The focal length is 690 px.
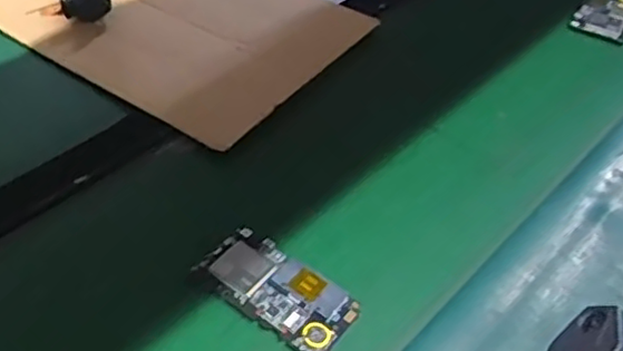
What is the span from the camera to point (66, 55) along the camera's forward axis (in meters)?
0.720

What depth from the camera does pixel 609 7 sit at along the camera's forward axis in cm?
89.7

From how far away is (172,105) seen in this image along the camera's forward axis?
0.673 m

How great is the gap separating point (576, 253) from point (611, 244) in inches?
1.54

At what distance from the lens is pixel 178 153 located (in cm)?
64.0

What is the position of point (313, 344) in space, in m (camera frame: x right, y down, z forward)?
(0.001, 0.127, 0.515)

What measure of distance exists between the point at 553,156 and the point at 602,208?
0.274 feet

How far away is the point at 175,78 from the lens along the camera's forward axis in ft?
2.330

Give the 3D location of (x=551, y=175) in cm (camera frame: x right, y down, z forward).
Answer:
(23.5, 0.0, 69.9)

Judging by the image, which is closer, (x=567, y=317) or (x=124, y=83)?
(x=567, y=317)

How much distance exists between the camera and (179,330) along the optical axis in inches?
20.37

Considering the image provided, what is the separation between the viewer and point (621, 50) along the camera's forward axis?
2.787 ft

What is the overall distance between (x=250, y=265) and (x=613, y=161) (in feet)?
1.248

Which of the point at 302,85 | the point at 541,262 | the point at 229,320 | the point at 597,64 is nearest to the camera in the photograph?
the point at 229,320

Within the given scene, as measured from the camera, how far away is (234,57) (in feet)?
2.470

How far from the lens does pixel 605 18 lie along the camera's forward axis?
2.901 ft

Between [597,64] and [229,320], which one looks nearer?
[229,320]

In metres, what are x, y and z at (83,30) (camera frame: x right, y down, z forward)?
(-0.253, -0.160, 0.752)

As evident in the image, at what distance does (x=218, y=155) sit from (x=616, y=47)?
510 millimetres

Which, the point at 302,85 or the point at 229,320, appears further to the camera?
the point at 302,85

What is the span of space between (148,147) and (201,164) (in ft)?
0.166

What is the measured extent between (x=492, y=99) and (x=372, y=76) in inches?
5.19

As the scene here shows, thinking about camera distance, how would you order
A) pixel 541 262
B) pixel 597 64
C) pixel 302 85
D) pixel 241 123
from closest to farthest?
1. pixel 541 262
2. pixel 241 123
3. pixel 302 85
4. pixel 597 64
